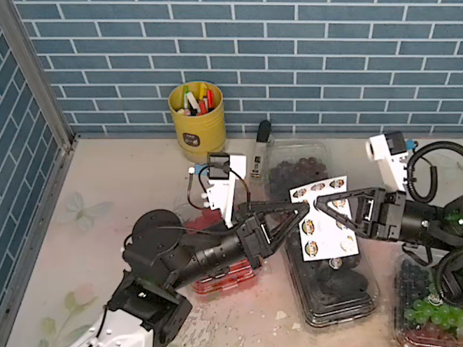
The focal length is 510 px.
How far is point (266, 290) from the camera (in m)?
0.981
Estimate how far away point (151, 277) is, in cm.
57.7
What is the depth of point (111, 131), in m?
1.276
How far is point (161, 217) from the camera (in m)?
0.583
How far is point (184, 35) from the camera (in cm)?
106.3
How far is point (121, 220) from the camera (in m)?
1.079
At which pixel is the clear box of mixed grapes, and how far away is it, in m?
(424, 327), 0.877 m
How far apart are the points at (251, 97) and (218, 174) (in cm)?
58.1
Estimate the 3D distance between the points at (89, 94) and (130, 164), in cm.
18.3
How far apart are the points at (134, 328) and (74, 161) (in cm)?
73.6
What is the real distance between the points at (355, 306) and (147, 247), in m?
0.419
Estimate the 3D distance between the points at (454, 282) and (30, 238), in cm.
89.7
